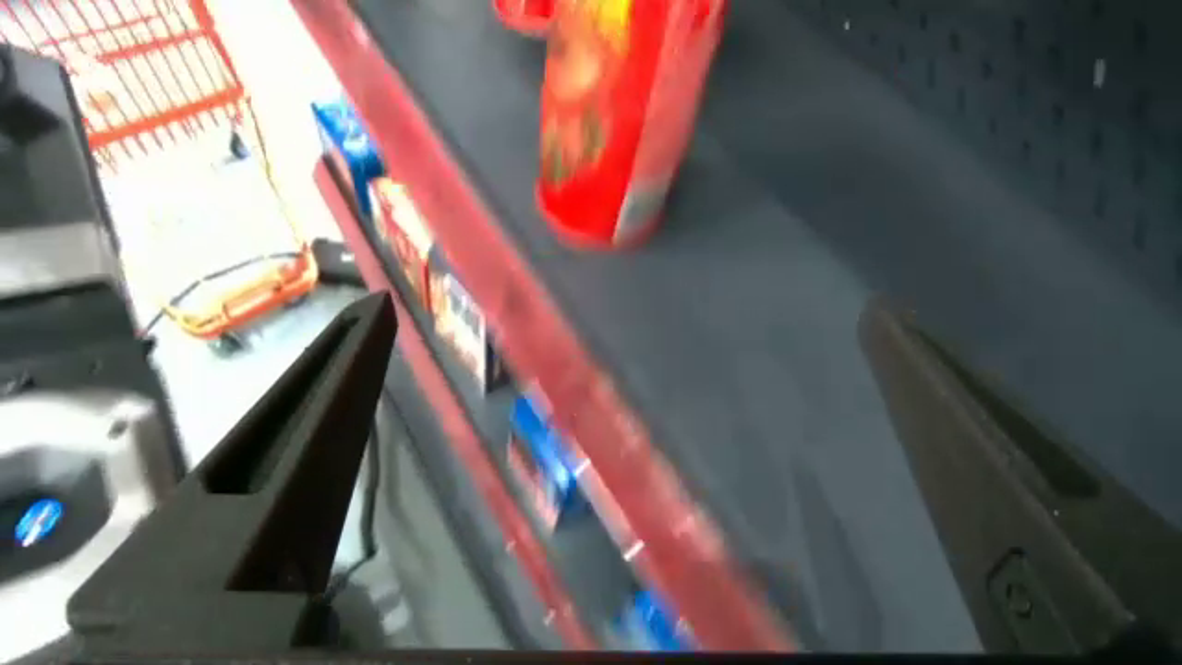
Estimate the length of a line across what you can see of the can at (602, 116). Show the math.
Physical size ≈ 6.6 cm
Edges: (542, 110), (692, 127)
Size in pixels = √((692 − 542)² + (127 − 110)²) = 151 px
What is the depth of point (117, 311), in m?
0.364
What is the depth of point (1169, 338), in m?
0.324
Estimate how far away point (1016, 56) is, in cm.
34.8
